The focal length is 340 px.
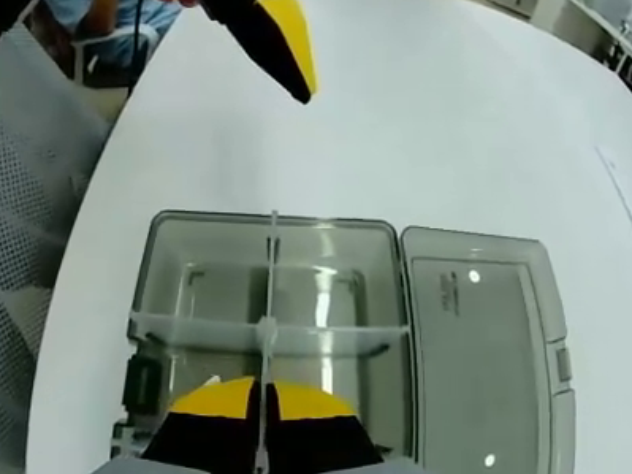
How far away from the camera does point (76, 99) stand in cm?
19.9

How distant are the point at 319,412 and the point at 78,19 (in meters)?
0.989

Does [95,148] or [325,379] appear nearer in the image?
[325,379]

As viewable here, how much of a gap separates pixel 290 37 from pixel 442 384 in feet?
0.538

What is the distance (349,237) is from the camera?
0.160 metres

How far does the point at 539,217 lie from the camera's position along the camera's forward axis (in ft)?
0.789

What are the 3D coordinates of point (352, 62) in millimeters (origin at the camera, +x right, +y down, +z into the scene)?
(43, -179, 313)

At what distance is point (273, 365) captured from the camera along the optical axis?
16.0cm

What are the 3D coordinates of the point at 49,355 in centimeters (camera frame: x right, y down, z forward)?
(-14.8, 7.0, 13.8)

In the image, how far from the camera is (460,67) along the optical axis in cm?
35.0

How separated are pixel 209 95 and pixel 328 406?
0.850 feet

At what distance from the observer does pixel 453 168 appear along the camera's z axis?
251 mm

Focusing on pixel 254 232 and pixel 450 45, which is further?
pixel 450 45

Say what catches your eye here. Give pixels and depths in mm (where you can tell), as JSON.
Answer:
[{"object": "box", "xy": [146, 303], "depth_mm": 130}, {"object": "thin clear divider", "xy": [273, 259]}]

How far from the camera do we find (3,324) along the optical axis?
137 mm

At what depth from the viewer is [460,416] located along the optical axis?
0.444 feet

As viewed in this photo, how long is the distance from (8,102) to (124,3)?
0.844 meters
